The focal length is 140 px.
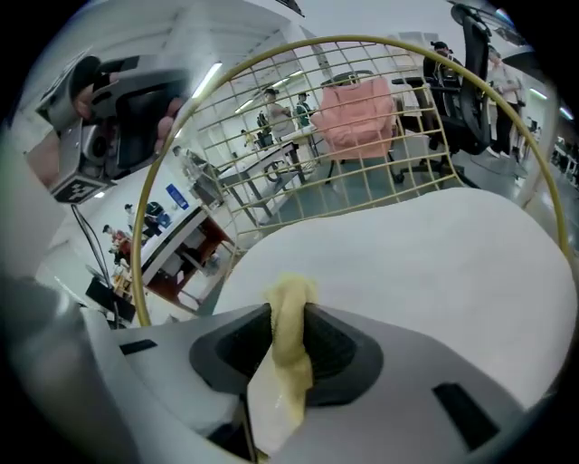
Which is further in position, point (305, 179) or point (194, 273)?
point (305, 179)

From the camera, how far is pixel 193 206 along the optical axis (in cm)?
68.6

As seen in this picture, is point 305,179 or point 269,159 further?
point 305,179

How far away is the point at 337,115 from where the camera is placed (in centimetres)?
99.7

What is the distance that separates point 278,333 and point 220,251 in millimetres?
1787

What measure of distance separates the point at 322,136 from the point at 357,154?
315 millimetres

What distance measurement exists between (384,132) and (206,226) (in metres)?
1.43

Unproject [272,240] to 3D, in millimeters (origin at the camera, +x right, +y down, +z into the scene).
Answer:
(-27, 10, 201)

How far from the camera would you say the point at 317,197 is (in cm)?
122.7

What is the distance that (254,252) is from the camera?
193mm

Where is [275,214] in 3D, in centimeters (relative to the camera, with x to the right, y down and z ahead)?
(-13.8, -18.1, 122.4)

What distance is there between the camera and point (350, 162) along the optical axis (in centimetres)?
145.2

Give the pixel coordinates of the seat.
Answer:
(416, 264)

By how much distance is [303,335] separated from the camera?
9.5 cm

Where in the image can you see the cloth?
(290, 314)

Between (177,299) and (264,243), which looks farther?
(177,299)

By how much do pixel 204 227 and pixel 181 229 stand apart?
332 millimetres

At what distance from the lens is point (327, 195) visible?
1.16m

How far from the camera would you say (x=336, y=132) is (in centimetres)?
84.9
